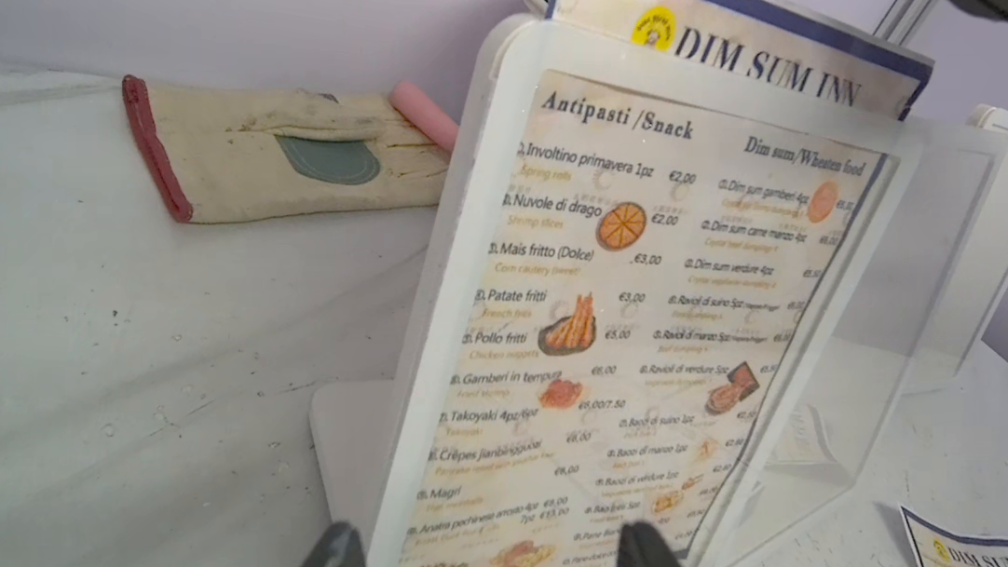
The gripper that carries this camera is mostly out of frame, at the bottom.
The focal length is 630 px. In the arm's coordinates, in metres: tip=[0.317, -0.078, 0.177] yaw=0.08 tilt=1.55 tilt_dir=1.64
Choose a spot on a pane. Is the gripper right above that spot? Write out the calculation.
Pane: pixel (762, 67)
Spot straight below the gripper: below the picture
Offset right in the picture ≈ 0.052 m
Offset up in the picture ≈ 0.104 m
Picture right, in the arm's axes = (cos(yaw), sin(yaw)) = (cos(0.08), sin(0.08)) = (0.997, 0.080)
Picture up, in the arm's axes = (-sin(yaw), cos(yaw)) = (-0.080, 0.997)
Move = offset right × picture right + offset up × picture up = 0.052 × (0.997, 0.080) + 0.104 × (-0.080, 0.997) = (0.044, 0.108) m
New position = tip + move = (0.317, -0.078) + (0.044, 0.108) = (0.361, 0.030) m
Distance to move = √(0.044² + 0.108²) = 0.117 m
Lined up (within 0.02 m)? 0.117 ≥ 0.02, so no
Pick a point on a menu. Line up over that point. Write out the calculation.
Menu: pixel (490, 536)
Spot straight below the gripper: below the picture
Offset right in the picture ≈ 0.031 m
Offset up in the picture ≈ 0.072 m
Picture right, in the arm's axes = (cos(yaw), sin(yaw)) = (cos(0.08), sin(0.08)) = (0.997, 0.080)
Picture up, in the arm's axes = (-sin(yaw), cos(yaw)) = (-0.080, 0.997)
Move = offset right × picture right + offset up × picture up = 0.031 × (0.997, 0.080) + 0.072 × (-0.080, 0.997) = (0.025, 0.074) m
New position = tip + move = (0.317, -0.078) + (0.025, 0.074) = (0.342, -0.004) m
Distance to move = √(0.025² + 0.074²) = 0.078 m
Lined up to begin with (within 0.02 m)? 0.078 ≥ 0.02, so no
